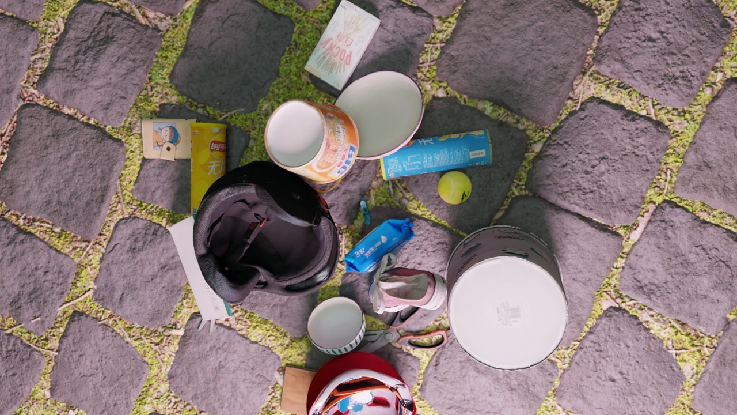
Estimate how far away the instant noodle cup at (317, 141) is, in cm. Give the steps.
Opposite edges: (264, 141), (359, 141)
Physical size across the view: about 16.8 cm
Apparent size = 359 - 264 = 95 px
Focal length: about 530 px
Distance from the camera = focal length * physical size / apparent size = 530 * 16.8 / 95 = 93.7 cm
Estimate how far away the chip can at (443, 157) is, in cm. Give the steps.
Opposite edges: (380, 162), (491, 146)
Physical size across the view: about 21.7 cm
Apparent size = sqrt((491 - 380)^2 + (162 - 146)^2) = 112 px
Distance from the camera = focal length * physical size / apparent size = 530 * 21.7 / 112 = 102.7 cm
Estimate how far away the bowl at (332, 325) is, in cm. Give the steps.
Opposite edges: (337, 296), (337, 355)
Physical size across the view: about 11.8 cm
Apparent size = 355 - 296 = 59 px
Distance from the camera = focal length * physical size / apparent size = 530 * 11.8 / 59 = 106.0 cm
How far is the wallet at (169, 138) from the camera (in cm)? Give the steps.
Opposite edges: (142, 139), (191, 139)
Physical size across the view: about 10.1 cm
Apparent size = 191 - 142 = 49 px
Distance from the camera = focal length * physical size / apparent size = 530 * 10.1 / 49 = 109.2 cm
